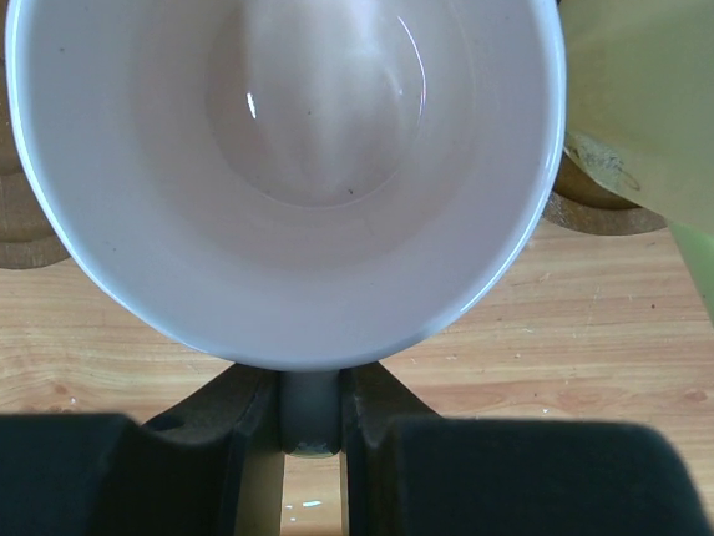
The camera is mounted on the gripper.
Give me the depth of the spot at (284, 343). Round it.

That's 9 cm.

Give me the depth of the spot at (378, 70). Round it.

That's 15 cm.

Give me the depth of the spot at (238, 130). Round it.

That's 15 cm.

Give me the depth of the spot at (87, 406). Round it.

That's 21 cm.

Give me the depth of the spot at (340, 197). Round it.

That's 15 cm.

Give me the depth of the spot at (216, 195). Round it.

That's 13 cm.

